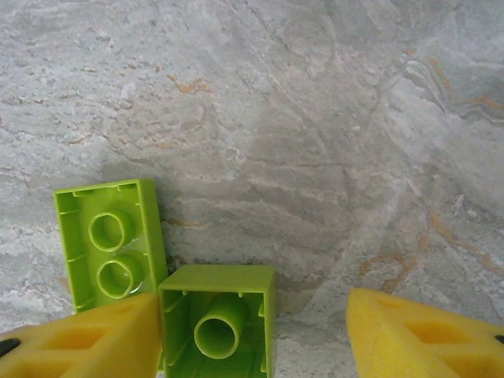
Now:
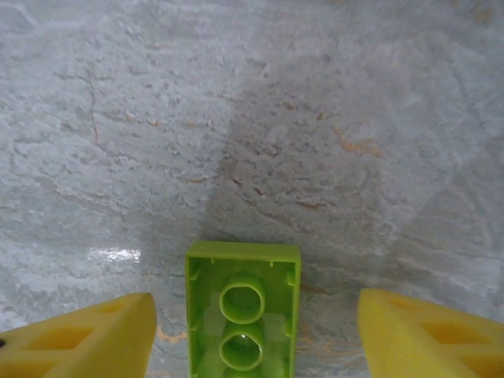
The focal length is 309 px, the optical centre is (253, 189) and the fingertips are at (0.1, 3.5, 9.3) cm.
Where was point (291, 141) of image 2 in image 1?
[140, 94]
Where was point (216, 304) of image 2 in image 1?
[87, 235]
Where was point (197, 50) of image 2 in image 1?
[60, 38]
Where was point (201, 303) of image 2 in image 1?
[83, 242]
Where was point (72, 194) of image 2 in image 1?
out of view
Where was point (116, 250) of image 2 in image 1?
[25, 213]
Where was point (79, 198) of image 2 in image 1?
out of view
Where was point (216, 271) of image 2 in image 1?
[86, 207]
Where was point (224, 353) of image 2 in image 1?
[102, 284]
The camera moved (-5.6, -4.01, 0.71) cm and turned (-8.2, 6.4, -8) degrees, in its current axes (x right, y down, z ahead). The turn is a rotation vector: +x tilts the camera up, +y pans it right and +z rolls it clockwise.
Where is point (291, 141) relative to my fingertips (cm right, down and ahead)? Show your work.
Match in image 1: (140, 94)
Lens distortion: small
Corrected for the turn = (140, 94) rotated by (8.2, -6.4, 8) degrees = (110, 17)
Shift in x = 110 − 291 = -181 px
Pixels from centre = 110 − 253 = -143 px
Depth = (focal length × move right − pixels from centre × move ahead) / shift = (309 × (-5.6) − (-143) × 0.71) / (-181) = (-1730.4 − (-101.53)) / (-181) = -1628.87 / (-181) = 9.0 cm
Right of the camera = (x − centre x) × depth / focal length = (291 − 253) × 9.0 / 309 = 1.1 cm
Down from the camera = (y − centre y) × depth / focal length = (141 − 189) × 9.0 / 309 = -1.4 cm
Offset = (right, down, depth) − fingertips = (1.1, -1.4, 9.0) − (0.1, 3.5, 9.3) = (1.0, -4.9, -0.3) cm
Between the fingers? no
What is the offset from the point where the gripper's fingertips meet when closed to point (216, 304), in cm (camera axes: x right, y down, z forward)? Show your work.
Match in image 1: (87, 235)
Lens distortion: small
Corrected for the turn = (87, 235) rotated by (8.2, -6.4, 8) degrees = (39, 165)
Shift in x = 39 − 216 = -177 px
Pixels from centre = 39 − 253 = -214 px
Depth = (focal length × move right − pixels from centre × move ahead) / shift = (309 × (-5.6) − (-214) × 0.71) / (-177) = (-1730.4 − (-151.94)) / (-177) = -1578.46 / (-177) = 8.9 cm
Right of the camera = (x − centre x) × depth / focal length = (216 − 253) × 8.9 / 309 = -1.1 cm
Down from the camera = (y − centre y) × depth / focal length = (304 − 189) × 8.9 / 309 = 3.3 cm
Offset = (right, down, depth) − fingertips = (-1.1, 3.3, 8.9) − (0.1, 3.5, 9.3) = (-1.2, -0.2, -0.4) cm
Between the fingers? yes
